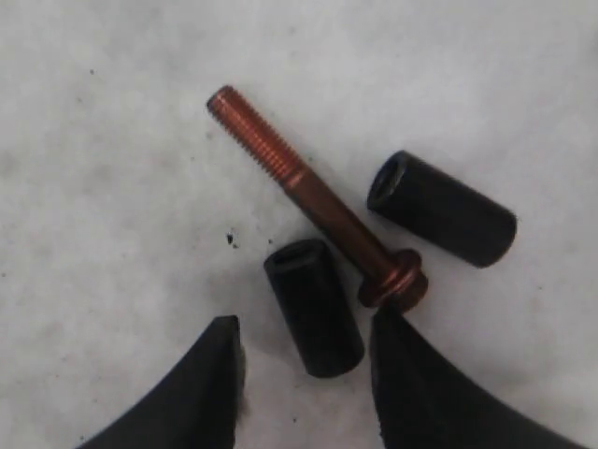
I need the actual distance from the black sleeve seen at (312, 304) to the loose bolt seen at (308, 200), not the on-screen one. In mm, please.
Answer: 24 millimeters
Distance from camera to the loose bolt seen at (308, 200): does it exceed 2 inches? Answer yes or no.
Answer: yes
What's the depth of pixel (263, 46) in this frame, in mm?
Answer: 101 millimeters
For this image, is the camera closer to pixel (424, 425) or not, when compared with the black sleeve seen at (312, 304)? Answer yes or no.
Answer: yes
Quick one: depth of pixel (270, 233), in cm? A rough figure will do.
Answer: 11 centimeters
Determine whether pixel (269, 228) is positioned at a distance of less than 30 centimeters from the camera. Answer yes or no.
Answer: yes
